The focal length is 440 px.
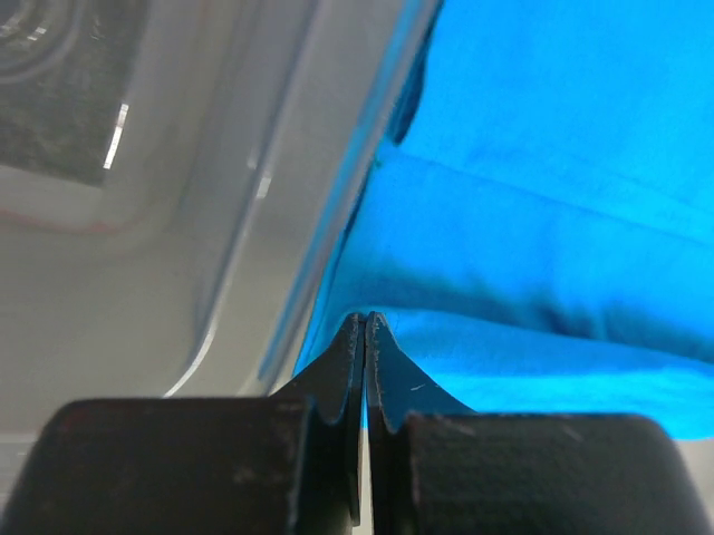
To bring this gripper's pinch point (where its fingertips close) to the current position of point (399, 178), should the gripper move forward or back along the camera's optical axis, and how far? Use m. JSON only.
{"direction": "forward", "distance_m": 0.023}

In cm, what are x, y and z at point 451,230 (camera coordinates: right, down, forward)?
(3.8, -1.6, 18.9)

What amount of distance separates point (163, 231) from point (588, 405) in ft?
0.852

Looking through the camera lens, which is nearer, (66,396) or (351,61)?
(351,61)

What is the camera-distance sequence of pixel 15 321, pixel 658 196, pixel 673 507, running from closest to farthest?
1. pixel 673 507
2. pixel 15 321
3. pixel 658 196

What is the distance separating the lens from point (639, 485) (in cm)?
3.0

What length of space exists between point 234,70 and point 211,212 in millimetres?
48

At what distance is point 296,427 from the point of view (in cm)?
3.4

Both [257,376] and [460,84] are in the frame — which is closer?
[460,84]

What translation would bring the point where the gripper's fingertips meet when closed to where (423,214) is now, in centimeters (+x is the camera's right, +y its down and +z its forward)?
(2.4, -4.1, 3.2)

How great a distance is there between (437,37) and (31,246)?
0.154m

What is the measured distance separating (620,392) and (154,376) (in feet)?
0.881

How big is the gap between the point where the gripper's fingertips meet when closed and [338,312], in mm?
40

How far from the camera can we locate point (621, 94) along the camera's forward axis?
0.612 feet

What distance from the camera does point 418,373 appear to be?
9.4 cm

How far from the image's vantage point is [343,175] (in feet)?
0.539

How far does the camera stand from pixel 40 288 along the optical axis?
0.148m

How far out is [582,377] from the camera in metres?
0.246

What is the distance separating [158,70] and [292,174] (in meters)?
0.052

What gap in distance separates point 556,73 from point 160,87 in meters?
0.147

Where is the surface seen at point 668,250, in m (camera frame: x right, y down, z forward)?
(0.172, -0.010, 0.241)

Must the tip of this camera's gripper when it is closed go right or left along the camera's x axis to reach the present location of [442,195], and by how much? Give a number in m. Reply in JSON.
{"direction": "right", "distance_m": 0.032}

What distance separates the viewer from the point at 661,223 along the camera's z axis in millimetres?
230

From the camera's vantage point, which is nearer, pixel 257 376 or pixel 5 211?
pixel 5 211

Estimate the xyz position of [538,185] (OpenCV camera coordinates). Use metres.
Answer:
(0.078, -0.037, 0.194)

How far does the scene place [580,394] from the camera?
0.843ft

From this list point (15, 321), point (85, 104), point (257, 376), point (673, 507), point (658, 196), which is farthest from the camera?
point (658, 196)
